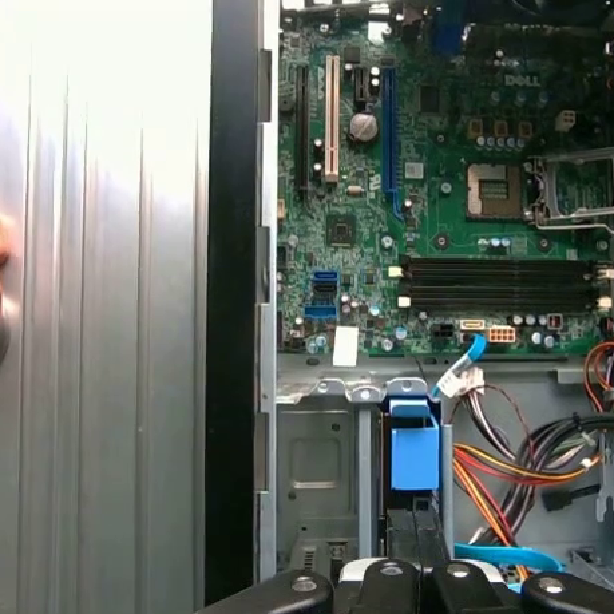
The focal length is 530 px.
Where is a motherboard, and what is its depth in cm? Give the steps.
Pixel: (452, 177)
Edge pixels: (451, 352), (456, 34)
Size in the image = √((456 - 451)² + (352 - 34)²) = 318 px
True size ≈ 22.7 cm
Depth = focal length · true size / size in the image = 530 · 22.7 / 318 = 37.8 cm
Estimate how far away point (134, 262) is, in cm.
38.0
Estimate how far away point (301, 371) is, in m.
0.370
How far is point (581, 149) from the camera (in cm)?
38.4
